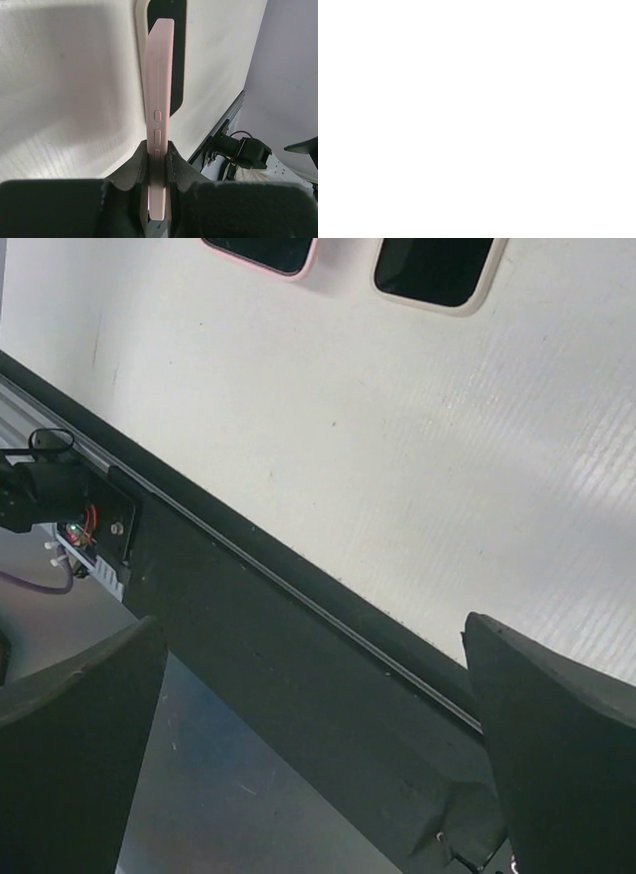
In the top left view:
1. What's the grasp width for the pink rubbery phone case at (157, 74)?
12 mm
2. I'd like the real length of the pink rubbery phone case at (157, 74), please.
120 mm
